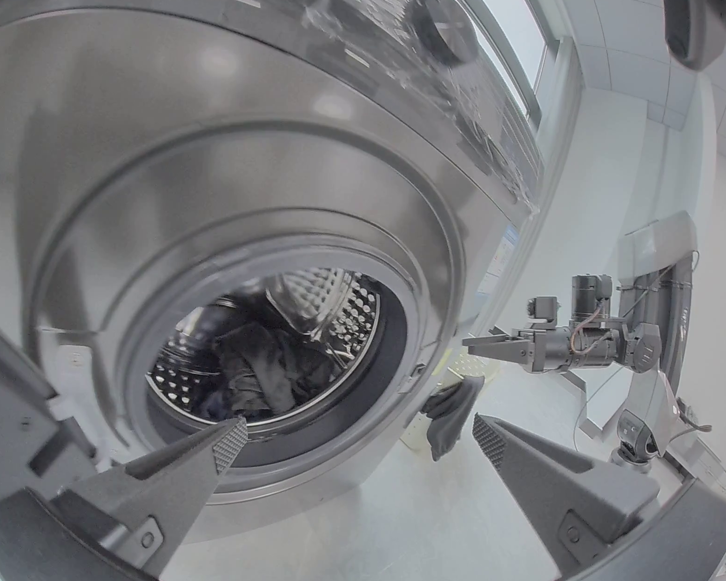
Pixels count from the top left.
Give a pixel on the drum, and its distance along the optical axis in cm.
(281, 352), 40.5cm
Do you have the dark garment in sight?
yes
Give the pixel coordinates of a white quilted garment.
not in the image
